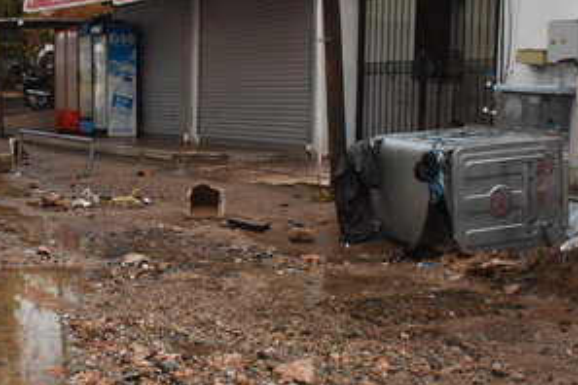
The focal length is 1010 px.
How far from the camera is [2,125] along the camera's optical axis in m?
23.6

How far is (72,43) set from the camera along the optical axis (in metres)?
23.4

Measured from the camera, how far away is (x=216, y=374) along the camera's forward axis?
16.8 ft

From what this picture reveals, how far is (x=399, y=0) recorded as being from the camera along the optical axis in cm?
1587

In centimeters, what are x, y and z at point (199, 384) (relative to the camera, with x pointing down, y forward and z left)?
(94, 492, 44)

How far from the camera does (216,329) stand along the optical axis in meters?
6.09

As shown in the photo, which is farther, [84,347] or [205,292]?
[205,292]

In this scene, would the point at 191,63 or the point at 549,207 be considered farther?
the point at 191,63

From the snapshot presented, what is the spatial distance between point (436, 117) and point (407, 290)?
26.8 feet

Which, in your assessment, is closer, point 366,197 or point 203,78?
point 366,197

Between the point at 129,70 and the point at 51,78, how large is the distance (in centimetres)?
669

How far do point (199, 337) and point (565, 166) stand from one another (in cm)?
397

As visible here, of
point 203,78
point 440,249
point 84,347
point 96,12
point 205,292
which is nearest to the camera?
point 84,347

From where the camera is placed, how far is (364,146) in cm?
898

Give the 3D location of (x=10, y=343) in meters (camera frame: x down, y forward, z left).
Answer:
(0.86, 5.63, 1.58)

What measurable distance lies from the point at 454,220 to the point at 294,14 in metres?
9.96

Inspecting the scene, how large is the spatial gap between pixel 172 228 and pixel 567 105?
4787 millimetres

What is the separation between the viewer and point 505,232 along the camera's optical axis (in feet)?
27.8

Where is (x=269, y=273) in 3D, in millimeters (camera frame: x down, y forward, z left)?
(634, 7989, 156)

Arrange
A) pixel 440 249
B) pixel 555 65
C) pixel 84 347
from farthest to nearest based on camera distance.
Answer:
pixel 555 65 > pixel 440 249 > pixel 84 347

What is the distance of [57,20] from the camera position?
23523mm

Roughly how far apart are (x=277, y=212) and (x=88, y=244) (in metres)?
2.73

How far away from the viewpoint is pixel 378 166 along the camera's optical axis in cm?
899
